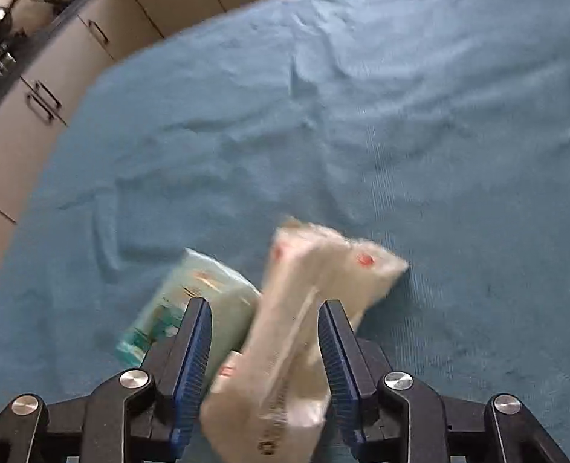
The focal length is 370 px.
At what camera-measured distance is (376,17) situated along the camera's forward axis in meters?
0.289

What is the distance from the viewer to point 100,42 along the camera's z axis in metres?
1.170

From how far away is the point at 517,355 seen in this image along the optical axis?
0.128 meters

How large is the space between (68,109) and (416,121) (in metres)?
1.211

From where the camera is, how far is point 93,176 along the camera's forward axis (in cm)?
32.6

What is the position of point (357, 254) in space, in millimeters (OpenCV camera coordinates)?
(30, 10, 152)

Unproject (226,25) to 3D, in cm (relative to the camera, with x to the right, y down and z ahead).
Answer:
(-6.8, -24.8, 39.4)

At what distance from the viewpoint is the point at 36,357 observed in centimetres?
22.8

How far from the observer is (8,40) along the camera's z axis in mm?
963

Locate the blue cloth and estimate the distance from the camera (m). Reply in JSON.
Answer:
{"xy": [481, 158], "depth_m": 0.182}

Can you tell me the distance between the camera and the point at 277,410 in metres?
0.112

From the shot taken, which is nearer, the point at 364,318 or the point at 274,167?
the point at 364,318

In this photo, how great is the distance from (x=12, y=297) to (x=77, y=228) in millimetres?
101

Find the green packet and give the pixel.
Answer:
[197, 297]

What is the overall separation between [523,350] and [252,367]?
112 mm

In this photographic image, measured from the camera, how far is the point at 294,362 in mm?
121

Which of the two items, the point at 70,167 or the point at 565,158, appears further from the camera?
the point at 70,167

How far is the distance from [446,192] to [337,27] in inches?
8.22

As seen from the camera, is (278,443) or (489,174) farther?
(489,174)
